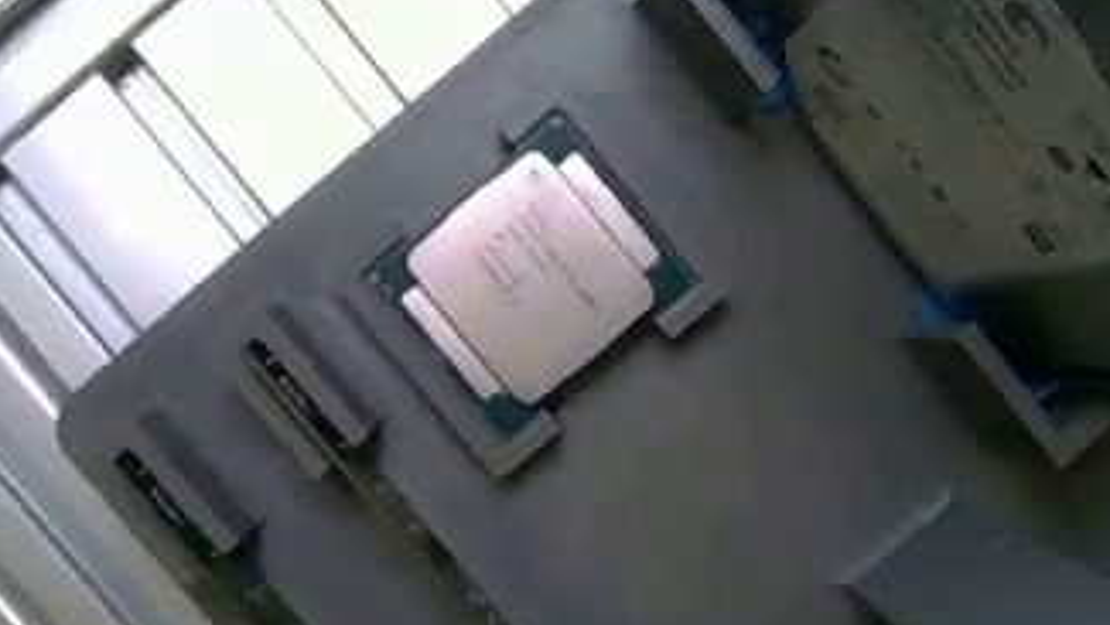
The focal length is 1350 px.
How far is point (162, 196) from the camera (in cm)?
30.3
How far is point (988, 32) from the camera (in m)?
0.190
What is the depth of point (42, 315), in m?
0.307
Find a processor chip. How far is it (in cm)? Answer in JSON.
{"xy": [527, 278], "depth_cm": 28.3}
